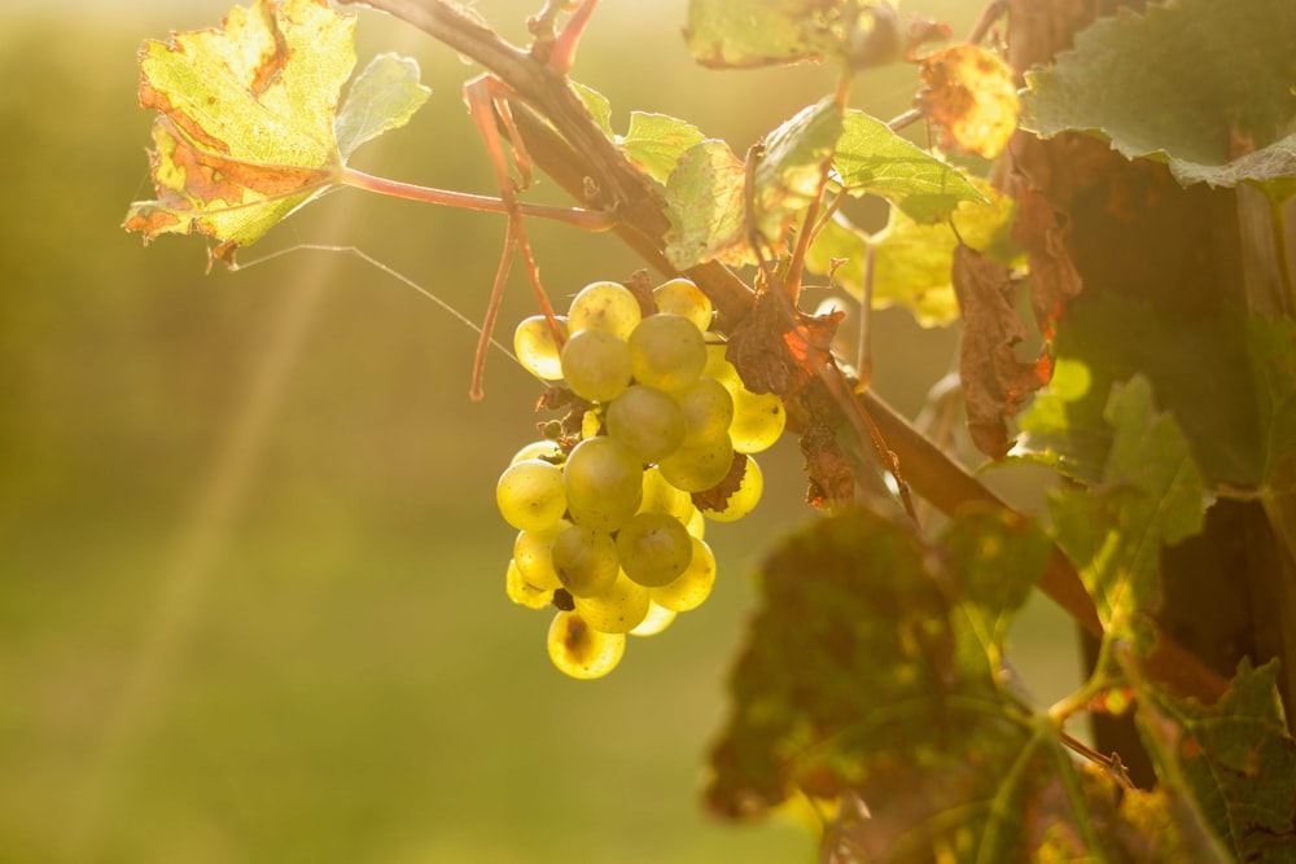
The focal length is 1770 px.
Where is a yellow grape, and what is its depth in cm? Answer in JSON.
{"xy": [583, 647], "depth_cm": 32.7}
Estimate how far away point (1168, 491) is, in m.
0.261
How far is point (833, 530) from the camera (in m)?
0.241
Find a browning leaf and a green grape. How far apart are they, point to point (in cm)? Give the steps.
Browning leaf: at (990, 351), depth: about 34.6 cm
Green grape: at (603, 483), depth: about 29.3 cm
Difference in the image plane: about 7.8 cm
Depth difference = 34.6 - 29.3 = 5.3 cm
Distance = sqrt(difference in the image plane^2 + depth difference^2) = sqrt(7.8^2 + 5.3^2) = 9.4 cm
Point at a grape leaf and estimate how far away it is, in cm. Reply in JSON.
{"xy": [1132, 516], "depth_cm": 26.1}
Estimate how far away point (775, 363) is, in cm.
29.4
